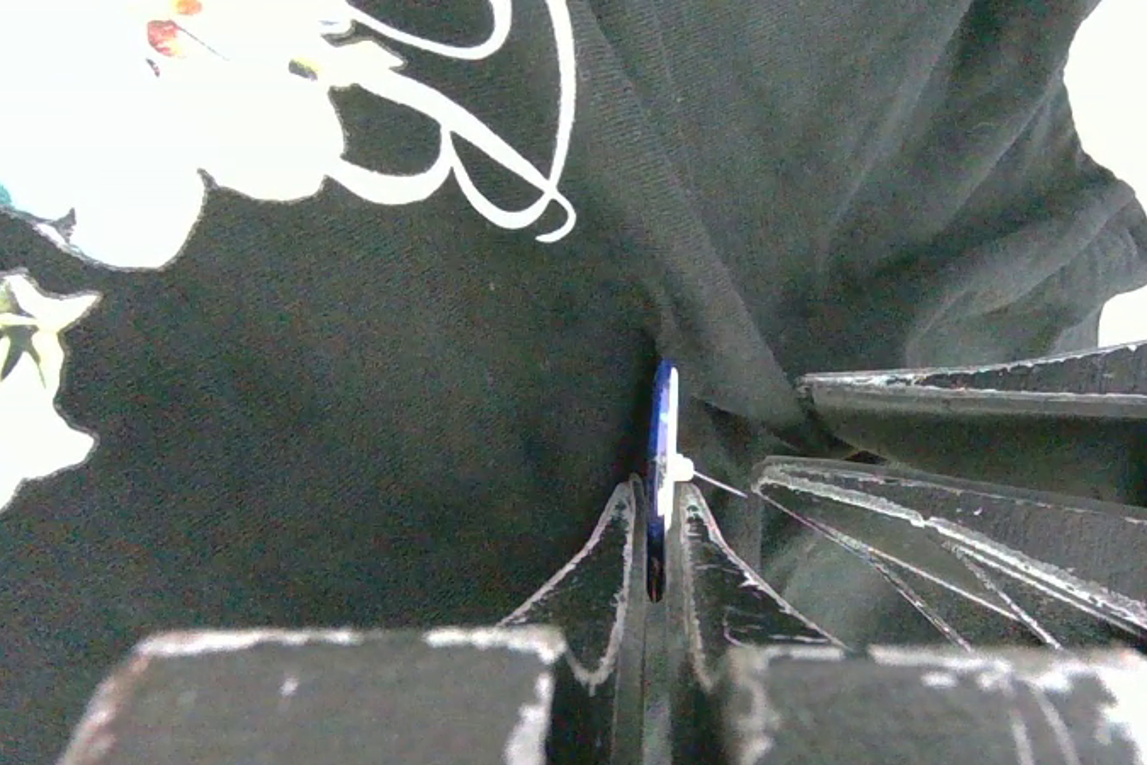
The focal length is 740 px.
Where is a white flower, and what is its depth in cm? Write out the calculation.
Pixel: (9, 441)
Opposite edges: (13, 499), (18, 271)
Apparent size = √((18 − 13)² + (499 − 271)²) = 228 px
Real size ≈ 2.8 cm
Distance = focal length × real size / apparent size = 740 × 2.8 / 228 = 9.1 cm
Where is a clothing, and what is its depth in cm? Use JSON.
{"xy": [354, 391], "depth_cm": 11.4}
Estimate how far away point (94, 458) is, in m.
0.10
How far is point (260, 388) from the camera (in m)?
0.11
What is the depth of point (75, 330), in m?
0.09
